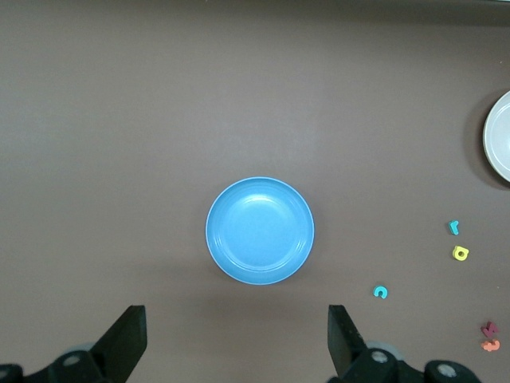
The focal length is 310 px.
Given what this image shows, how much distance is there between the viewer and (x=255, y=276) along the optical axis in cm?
57.4

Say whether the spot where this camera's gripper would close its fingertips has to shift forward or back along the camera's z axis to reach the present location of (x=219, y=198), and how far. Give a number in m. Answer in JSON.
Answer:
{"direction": "forward", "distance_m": 0.401}

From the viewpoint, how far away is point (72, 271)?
1.928 ft

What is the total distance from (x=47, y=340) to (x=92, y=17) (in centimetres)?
62.2

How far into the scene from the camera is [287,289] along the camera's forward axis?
0.59 metres

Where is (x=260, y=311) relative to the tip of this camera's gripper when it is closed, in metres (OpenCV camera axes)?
(0.016, 0.161, 0.426)

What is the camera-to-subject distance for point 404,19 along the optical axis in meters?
0.59

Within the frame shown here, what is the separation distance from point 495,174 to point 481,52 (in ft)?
0.77

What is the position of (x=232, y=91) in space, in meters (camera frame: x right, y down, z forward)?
(-0.048, -0.197, 0.586)

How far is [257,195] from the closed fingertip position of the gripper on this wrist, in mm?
423

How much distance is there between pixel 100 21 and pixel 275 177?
0.45 m

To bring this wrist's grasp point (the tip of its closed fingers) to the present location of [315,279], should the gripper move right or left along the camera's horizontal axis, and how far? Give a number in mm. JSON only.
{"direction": "right", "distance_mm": 122}

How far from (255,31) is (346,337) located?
0.59m

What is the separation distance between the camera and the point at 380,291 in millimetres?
588

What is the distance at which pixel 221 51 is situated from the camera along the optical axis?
1.918 ft

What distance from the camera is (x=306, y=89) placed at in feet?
1.93

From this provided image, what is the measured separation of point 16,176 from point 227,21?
0.50 m

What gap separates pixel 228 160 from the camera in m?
0.59

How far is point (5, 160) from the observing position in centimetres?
58.4

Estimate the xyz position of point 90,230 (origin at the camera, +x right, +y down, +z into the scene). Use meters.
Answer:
(-0.319, 0.069, 0.587)

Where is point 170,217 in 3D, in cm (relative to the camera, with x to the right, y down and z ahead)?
(-16.6, 4.3, 58.8)

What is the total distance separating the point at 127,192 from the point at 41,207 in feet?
0.56
